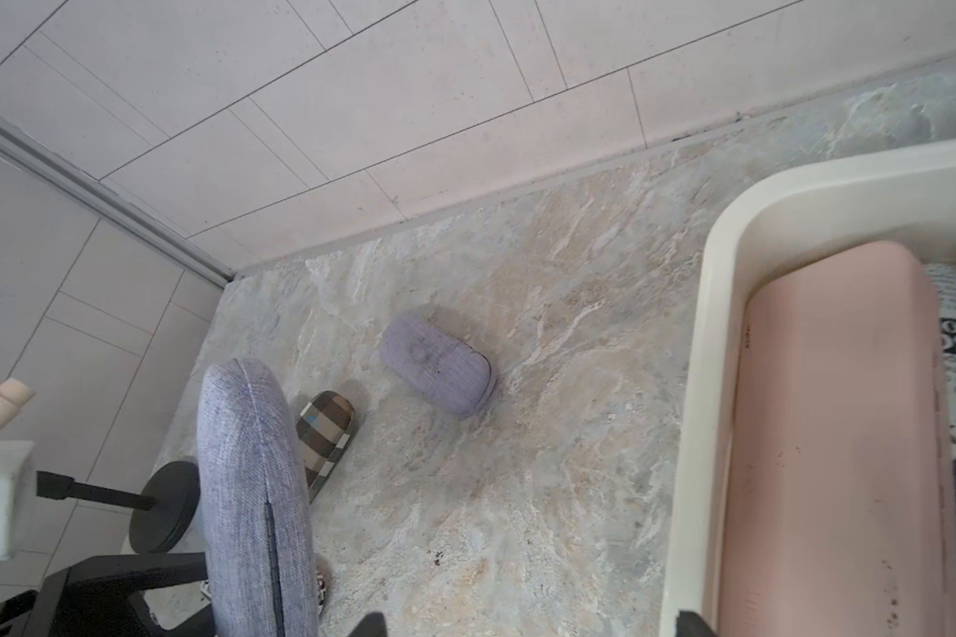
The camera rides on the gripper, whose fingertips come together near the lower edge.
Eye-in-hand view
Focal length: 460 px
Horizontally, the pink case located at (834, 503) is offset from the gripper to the right.
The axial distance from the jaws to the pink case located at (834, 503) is 6 cm.
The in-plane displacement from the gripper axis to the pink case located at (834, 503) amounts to 11 cm right and 2 cm down.
